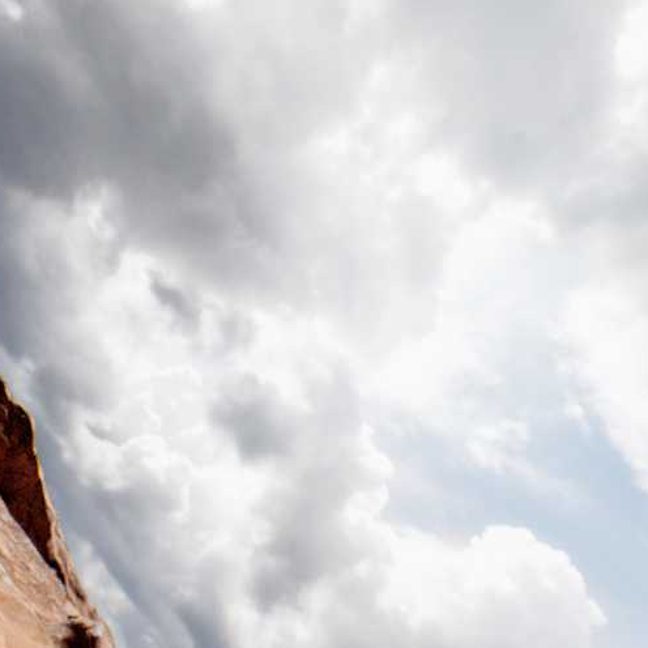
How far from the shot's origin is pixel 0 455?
152 ft

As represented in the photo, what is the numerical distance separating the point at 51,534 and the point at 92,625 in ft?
99.1

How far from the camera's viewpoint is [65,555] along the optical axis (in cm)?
5162

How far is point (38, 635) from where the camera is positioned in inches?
546

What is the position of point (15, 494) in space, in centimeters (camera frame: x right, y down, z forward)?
(-3438, 1877, 4644)

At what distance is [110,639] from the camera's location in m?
56.7

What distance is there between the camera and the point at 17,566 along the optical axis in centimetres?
2959

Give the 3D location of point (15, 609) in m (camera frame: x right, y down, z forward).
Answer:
(-9.98, 9.15, 13.61)

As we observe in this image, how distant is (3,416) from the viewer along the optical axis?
48818mm

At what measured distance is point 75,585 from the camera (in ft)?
172

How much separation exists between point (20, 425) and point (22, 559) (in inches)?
930

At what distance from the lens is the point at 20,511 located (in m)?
46.6

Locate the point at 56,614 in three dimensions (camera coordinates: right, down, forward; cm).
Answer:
(-1880, 2029, 2969)

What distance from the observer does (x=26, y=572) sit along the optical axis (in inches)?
1185
